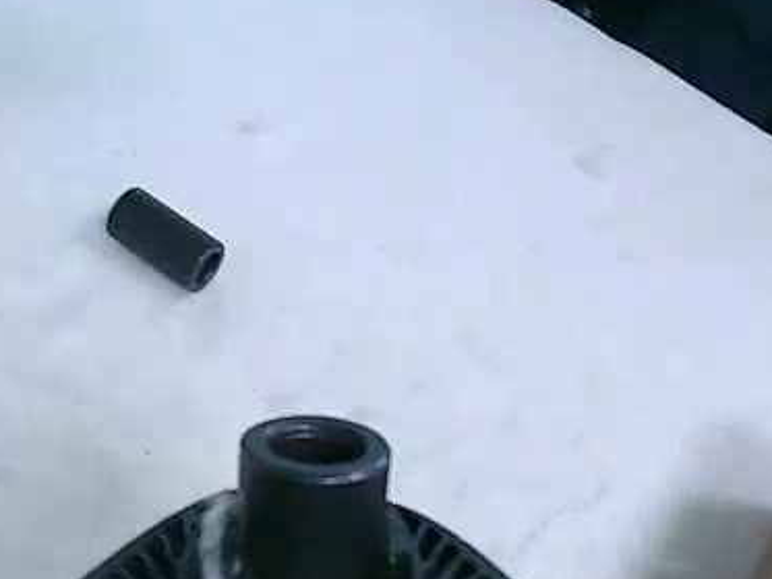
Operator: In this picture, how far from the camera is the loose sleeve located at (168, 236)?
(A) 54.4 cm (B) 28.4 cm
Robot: B
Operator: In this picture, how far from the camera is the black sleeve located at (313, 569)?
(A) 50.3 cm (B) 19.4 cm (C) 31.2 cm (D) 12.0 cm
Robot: D
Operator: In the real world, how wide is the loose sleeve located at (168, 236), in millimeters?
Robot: 18 mm
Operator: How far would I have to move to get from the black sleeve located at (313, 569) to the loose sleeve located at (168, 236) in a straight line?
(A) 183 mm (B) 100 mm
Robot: A
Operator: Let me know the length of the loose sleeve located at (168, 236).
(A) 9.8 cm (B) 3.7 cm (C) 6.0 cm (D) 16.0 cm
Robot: B
